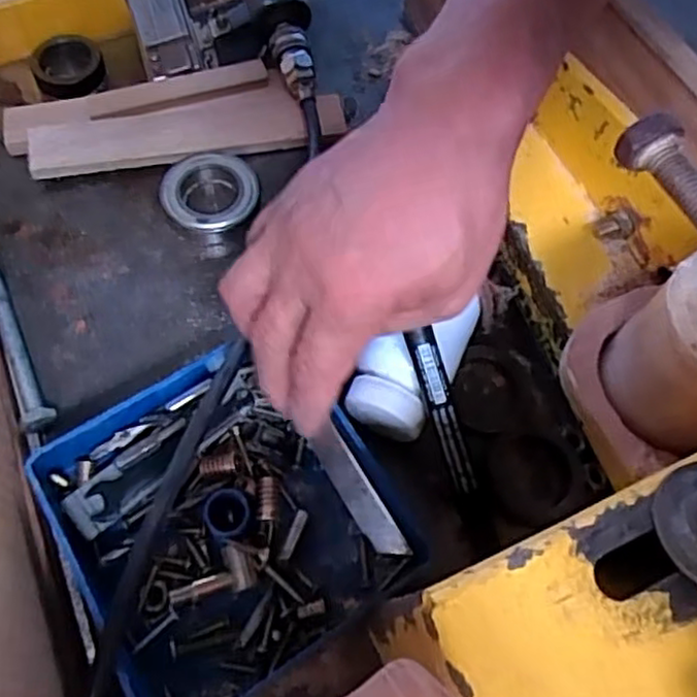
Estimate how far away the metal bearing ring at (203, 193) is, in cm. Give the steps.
Edges: (158, 193), (260, 193)
Physical size ~ 6.3 cm
Apparent size = 260 - 158 = 102 px
Focal length ~ 700 px
Depth = focal length * physical size / apparent size = 700 * 6.3 / 102 = 43.2 cm
